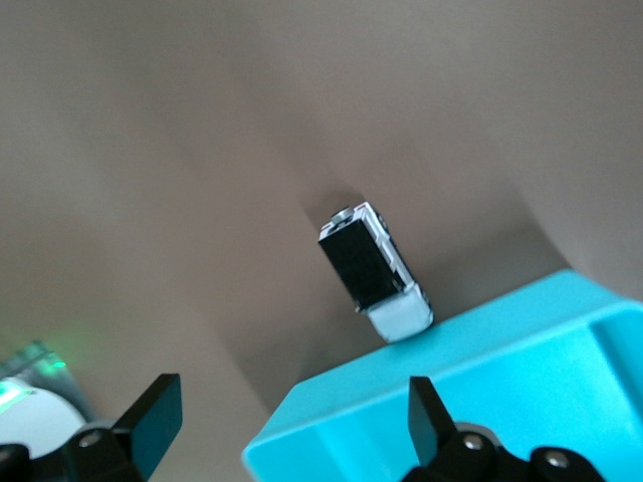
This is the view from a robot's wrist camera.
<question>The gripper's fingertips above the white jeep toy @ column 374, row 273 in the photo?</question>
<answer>No.</answer>
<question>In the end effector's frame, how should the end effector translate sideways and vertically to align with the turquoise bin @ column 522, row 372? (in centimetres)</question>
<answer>Go 18.3 cm right and 7.1 cm down.</answer>
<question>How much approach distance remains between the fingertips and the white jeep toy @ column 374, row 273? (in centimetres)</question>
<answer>It's 13.5 cm.</answer>
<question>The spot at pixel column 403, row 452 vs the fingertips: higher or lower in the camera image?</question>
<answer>The spot at pixel column 403, row 452 is lower in the camera image.</answer>
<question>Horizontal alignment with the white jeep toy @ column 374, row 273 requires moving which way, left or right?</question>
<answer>That's right.</answer>
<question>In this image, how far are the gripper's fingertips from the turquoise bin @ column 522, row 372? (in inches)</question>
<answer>10.0 in from the fingertips.</answer>
